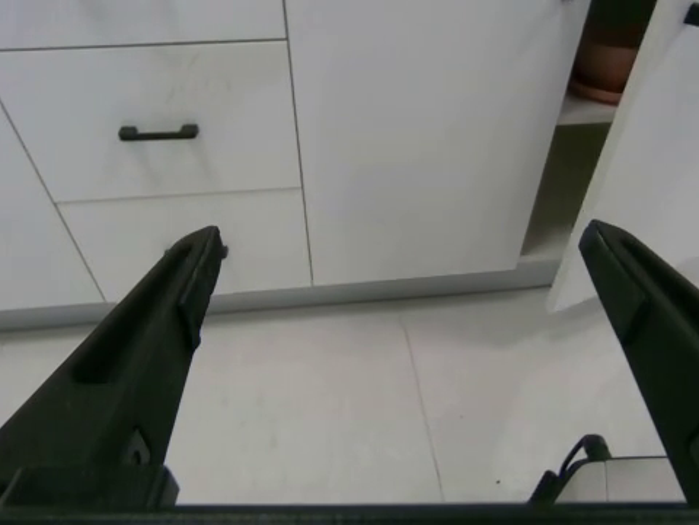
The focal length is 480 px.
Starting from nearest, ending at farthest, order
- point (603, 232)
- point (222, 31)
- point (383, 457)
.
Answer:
point (603, 232) → point (222, 31) → point (383, 457)

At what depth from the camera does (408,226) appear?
79.8 cm

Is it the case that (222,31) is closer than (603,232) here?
No

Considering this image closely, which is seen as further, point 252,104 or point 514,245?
point 514,245

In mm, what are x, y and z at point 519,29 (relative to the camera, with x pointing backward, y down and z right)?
(-617, -307, 224)

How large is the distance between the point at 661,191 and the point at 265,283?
69.1 cm

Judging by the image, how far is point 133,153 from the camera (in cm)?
68.1

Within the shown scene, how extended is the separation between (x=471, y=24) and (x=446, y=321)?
1.757 feet

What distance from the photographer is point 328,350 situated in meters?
0.885

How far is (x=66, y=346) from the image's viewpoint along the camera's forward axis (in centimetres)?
90.3

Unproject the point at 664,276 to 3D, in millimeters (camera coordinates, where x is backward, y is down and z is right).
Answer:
(-101, 3, 70)

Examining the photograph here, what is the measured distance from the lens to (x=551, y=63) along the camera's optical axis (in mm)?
653

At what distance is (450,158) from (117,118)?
474 mm

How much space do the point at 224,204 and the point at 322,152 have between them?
175mm

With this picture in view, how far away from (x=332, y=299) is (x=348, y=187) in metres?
0.290

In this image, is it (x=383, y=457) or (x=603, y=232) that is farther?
(x=383, y=457)

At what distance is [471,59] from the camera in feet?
2.077

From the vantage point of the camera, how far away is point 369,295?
3.135 feet

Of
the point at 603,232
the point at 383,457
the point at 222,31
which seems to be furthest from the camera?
the point at 383,457

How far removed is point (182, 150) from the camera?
0.683m

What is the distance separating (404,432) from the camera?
0.764 meters

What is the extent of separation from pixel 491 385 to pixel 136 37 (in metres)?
0.747

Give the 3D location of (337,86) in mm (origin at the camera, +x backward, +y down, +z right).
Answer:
(-639, -235, -16)
